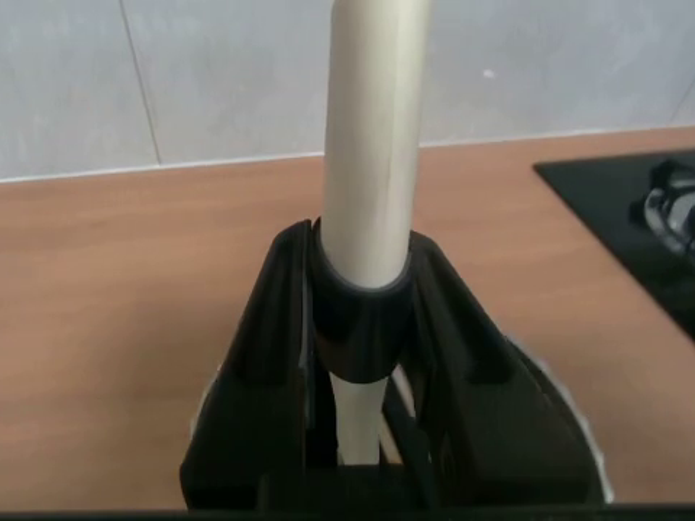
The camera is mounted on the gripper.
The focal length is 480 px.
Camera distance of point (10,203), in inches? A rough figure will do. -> 20
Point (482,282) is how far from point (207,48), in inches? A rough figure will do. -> 16
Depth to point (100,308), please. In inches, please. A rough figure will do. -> 17
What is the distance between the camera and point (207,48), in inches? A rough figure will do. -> 21
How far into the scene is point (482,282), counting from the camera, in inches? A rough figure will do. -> 20
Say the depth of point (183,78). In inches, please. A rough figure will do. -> 21
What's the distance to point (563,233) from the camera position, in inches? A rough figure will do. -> 23
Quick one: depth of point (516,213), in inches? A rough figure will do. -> 24
